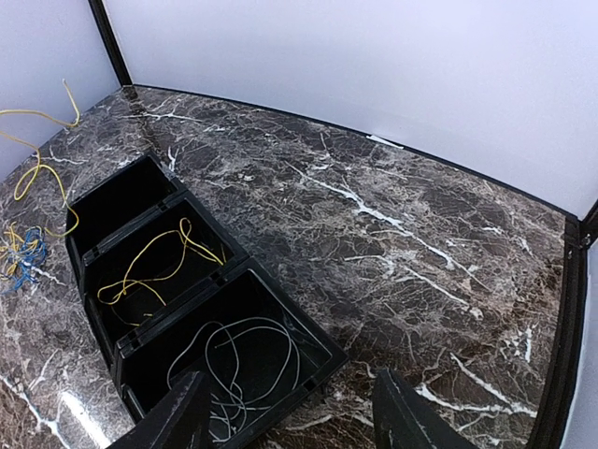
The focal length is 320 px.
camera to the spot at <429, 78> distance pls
39.4 cm

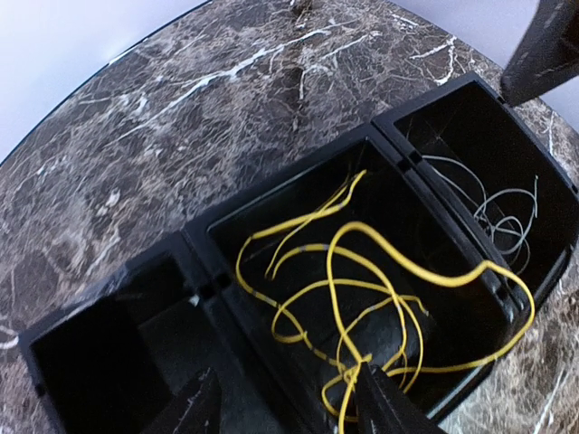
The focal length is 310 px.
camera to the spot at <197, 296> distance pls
13.3 cm

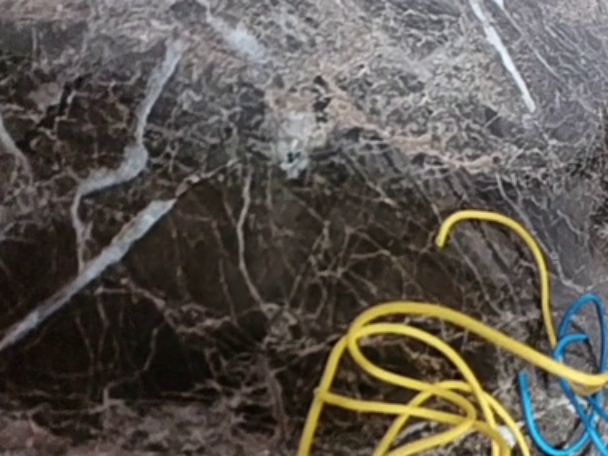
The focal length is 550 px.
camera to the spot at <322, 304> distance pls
11.5 cm

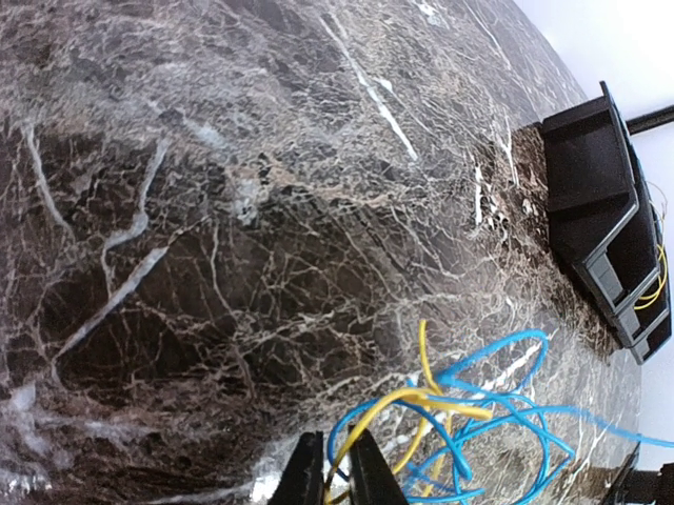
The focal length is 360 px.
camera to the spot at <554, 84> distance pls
38.5 cm

